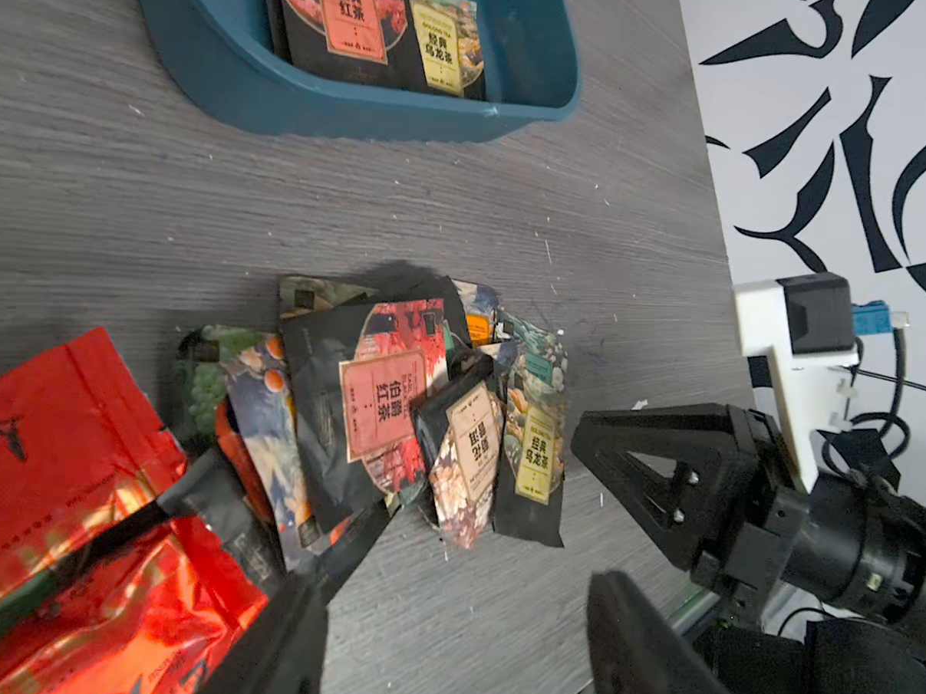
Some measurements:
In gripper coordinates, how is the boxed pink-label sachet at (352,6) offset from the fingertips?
left: 0.046 m, up: 0.102 m and forward: 0.242 m
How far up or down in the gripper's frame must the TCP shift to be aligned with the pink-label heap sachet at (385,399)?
down: 0.042 m
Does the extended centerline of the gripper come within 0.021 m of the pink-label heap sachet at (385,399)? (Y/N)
N
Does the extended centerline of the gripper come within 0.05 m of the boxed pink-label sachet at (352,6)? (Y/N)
N
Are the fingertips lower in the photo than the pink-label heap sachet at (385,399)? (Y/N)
Y
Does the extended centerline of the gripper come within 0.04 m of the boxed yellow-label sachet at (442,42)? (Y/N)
N
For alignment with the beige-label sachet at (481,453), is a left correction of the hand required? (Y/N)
N
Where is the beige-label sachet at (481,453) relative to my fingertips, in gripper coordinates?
right: 0.020 m, down: 0.092 m and forward: 0.146 m
